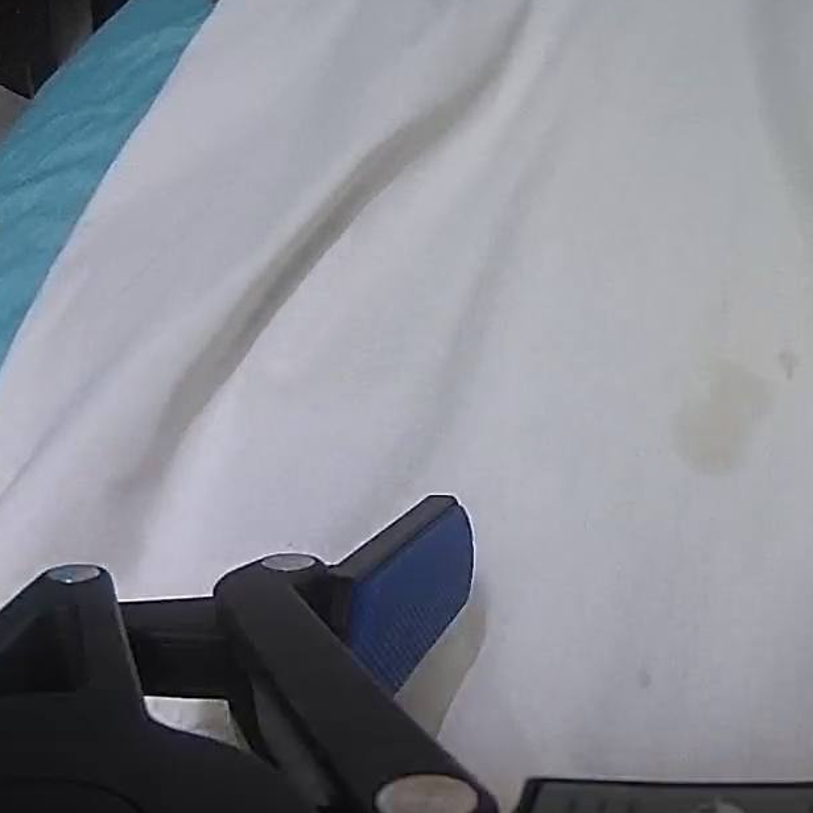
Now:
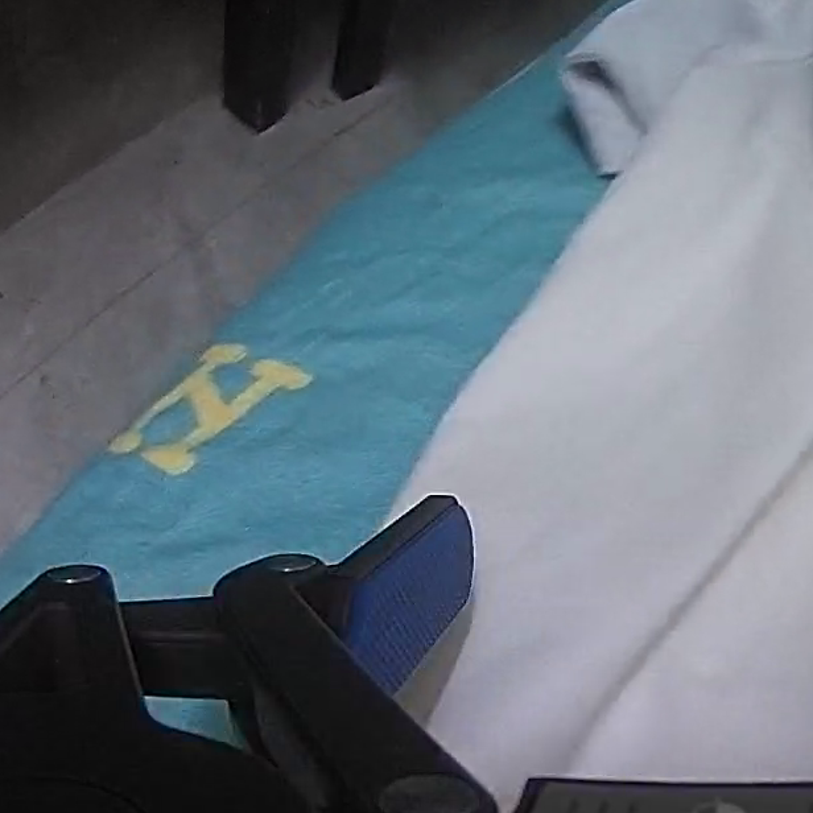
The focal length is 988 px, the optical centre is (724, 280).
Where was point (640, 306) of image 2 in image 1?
[234, 96]
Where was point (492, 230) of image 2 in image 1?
[135, 76]
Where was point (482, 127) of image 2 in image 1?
[138, 1]
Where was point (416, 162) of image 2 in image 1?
[86, 45]
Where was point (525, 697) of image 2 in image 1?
[132, 419]
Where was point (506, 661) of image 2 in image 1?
[116, 393]
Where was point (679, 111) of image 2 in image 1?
out of view
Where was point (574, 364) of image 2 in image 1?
[177, 153]
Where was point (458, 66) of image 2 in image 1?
out of view
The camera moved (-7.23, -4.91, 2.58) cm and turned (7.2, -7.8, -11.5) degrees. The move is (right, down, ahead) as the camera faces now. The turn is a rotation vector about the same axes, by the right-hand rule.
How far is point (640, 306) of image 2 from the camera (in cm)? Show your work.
In image 1: (234, 96)
Lens distortion: too large to triangulate
Depth ≈ 24.8 cm
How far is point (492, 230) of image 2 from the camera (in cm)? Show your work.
In image 1: (135, 76)
Lens distortion: too large to triangulate
Depth ≈ 28.1 cm
